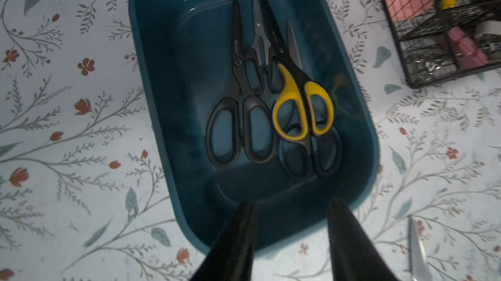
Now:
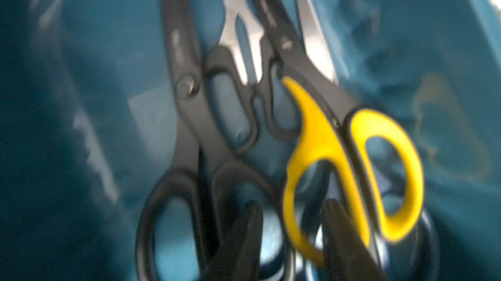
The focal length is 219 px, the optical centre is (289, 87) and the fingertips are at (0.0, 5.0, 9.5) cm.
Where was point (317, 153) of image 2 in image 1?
[289, 96]
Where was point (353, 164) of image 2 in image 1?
[304, 103]
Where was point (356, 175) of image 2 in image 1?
[305, 108]
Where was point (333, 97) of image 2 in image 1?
[299, 75]
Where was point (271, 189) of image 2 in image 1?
[268, 110]
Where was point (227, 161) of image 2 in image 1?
[251, 96]
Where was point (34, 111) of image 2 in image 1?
[173, 63]
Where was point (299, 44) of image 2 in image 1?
[286, 51]
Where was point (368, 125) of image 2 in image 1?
[313, 88]
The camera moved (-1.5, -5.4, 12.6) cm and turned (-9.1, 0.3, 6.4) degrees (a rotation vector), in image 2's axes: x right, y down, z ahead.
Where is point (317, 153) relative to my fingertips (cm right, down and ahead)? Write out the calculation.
Same point in image 1: (289, 96)
Lens distortion: small
Without the rotation = (289, 96) rotated by (9.1, -0.3, -6.4) degrees = (287, 61)
Parallax in y = 61 − 153 = -92 px
Pixels from centre = 61 − 87 = -26 px
Depth = (focal length × move down − pixels from centre × move ahead) ÷ parallax = (219 × (-5.4) − (-26) × 12.6) ÷ (-92) = (-1182.6 − (-327.6)) ÷ (-92) = -855 ÷ (-92) = 9.3 cm
Right of the camera ≈ 1.2 cm
Down from the camera ≈ 2.6 cm
Offset = (right, down, depth) − fingertips = (1.2, 2.6, 9.3) − (0.0, 5.0, 9.5) = (1.2, -2.4, -0.2) cm
Would the fingertips close on that exact spot? no
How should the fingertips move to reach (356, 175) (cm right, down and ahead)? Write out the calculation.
Same point in image 1: (305, 108)
Lens distortion: small
Without the rotation = (305, 108) rotated by (9.1, -0.3, -6.4) degrees = (304, 71)
Parallax in y = 71 − 175 = -104 px
Pixels from centre = 71 − 87 = -16 px
Depth = (focal length × move down − pixels from centre × move ahead) ÷ parallax = (219 × (-5.4) − (-16) × 12.6) ÷ (-104) = (-1182.6 − (-201.6)) ÷ (-104) = -981 ÷ (-104) = 9.4 cm
Right of the camera ≈ 2.9 cm
Down from the camera ≈ 3.5 cm
Offset = (right, down, depth) − fingertips = (2.9, 3.5, 9.4) − (0.0, 5.0, 9.5) = (2.9, -1.5, -0.1) cm
Would the fingertips close on that exact spot? maybe
